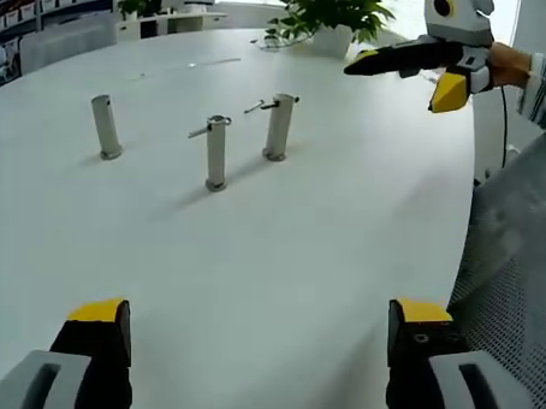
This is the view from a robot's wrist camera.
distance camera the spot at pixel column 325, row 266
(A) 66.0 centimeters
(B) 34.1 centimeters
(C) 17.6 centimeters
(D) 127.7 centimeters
(C)
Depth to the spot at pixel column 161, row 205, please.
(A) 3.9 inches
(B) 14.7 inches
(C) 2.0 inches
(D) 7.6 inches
(D)
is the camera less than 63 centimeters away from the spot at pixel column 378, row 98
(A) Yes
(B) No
(A)
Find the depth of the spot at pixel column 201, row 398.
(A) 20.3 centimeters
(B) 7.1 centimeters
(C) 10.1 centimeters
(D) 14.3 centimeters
(C)
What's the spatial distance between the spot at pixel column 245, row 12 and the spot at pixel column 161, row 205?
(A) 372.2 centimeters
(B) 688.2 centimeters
(A)
